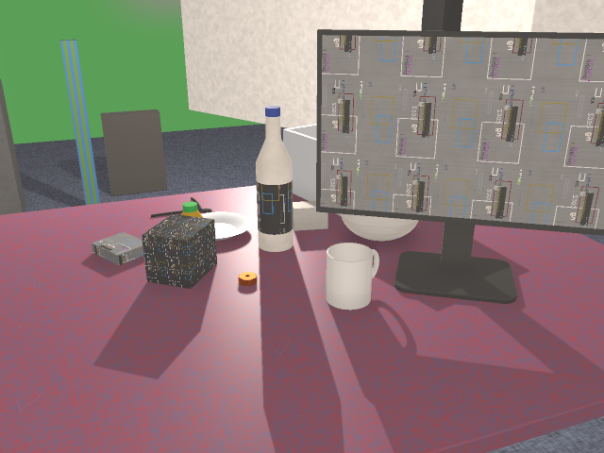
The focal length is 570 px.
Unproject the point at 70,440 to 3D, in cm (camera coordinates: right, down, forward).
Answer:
(-28.9, 26.7, 71.6)

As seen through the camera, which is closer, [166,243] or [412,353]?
[412,353]

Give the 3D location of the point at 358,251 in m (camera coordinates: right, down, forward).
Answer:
(0.102, 0.045, 1.043)

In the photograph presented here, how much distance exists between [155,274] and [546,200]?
728 mm

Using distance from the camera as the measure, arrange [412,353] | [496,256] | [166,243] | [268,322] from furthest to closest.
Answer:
[496,256] → [166,243] → [268,322] → [412,353]

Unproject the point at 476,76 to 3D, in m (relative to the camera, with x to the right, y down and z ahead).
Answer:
(0.293, -0.251, 0.966)

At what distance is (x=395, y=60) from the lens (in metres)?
0.986

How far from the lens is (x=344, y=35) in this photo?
3.249 feet

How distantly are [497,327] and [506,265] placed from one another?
223 mm

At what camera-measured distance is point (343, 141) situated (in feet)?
3.478

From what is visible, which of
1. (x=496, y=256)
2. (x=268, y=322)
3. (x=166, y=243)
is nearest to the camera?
(x=268, y=322)

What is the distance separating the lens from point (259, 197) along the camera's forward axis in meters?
1.197

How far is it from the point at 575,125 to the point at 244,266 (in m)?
0.656

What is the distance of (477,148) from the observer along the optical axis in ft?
3.312

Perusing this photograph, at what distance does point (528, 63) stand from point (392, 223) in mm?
510

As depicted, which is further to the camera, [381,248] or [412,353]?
[381,248]

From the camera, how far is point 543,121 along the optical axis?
38.08 inches

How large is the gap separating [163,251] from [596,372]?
0.741 metres

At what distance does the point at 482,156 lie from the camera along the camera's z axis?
101.2 cm

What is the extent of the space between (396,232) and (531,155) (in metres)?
0.333

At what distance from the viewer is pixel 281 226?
3.959 feet

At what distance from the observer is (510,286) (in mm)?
1061

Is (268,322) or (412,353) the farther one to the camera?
(268,322)
